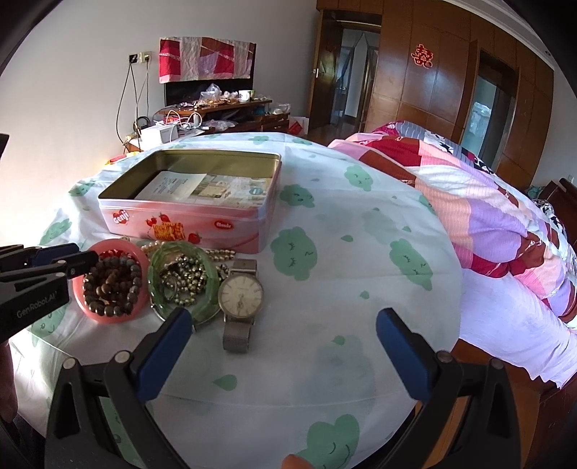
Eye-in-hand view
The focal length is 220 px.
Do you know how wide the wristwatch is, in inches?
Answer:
1.1
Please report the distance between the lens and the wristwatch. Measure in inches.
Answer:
5.7
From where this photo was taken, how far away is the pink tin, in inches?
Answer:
6.9
